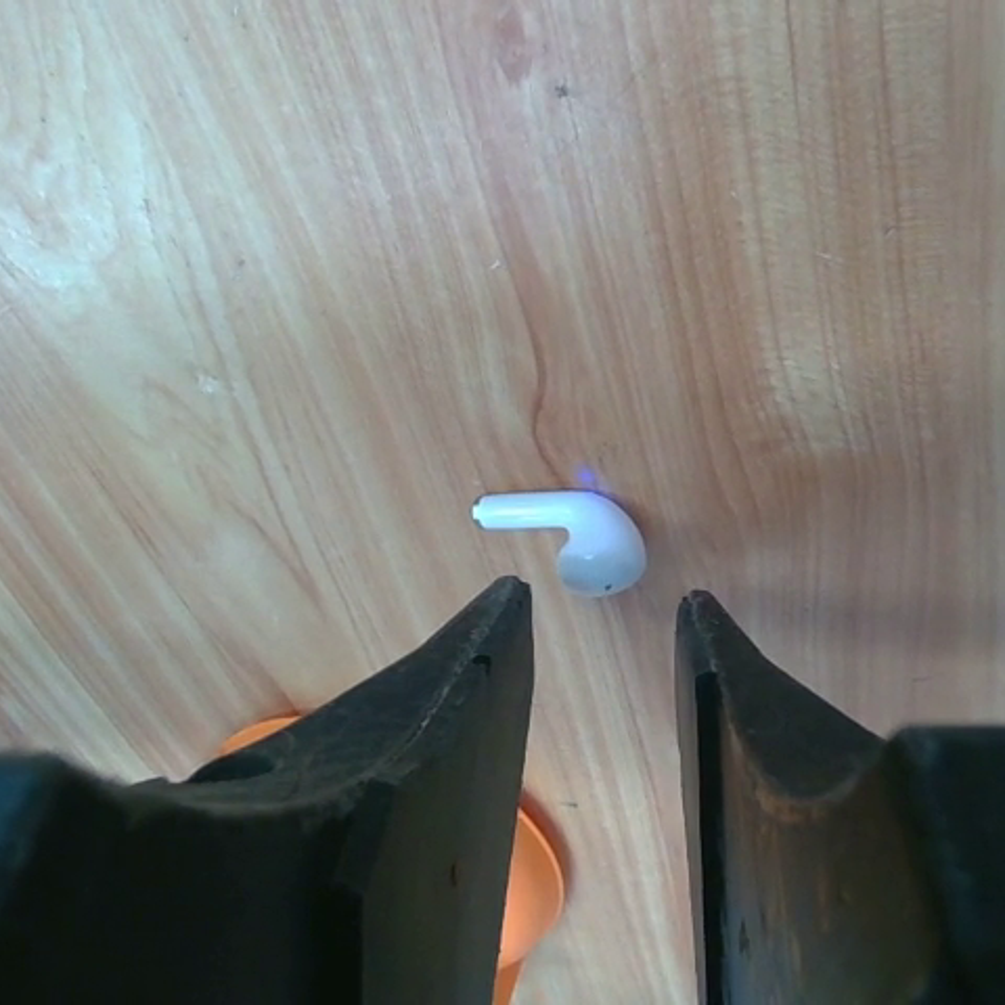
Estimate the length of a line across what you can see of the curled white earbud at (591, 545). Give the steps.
Real size: about 2.6 cm
Edges: (517, 492), (636, 578)
Size in pixels = sqrt((636 - 517)^2 + (578 - 492)^2) = 147 px
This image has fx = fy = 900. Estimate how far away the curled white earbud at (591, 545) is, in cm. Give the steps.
Distance from the camera = focal length * real size / size in pixels = 900 * 2.6 / 147 = 15.9 cm
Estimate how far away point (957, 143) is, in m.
0.114
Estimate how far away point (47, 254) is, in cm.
15.4
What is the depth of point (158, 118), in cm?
13.5
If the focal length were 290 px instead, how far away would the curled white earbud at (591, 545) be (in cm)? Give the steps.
Distance from the camera = focal length * real size / size in pixels = 290 * 2.6 / 147 = 5.1 cm
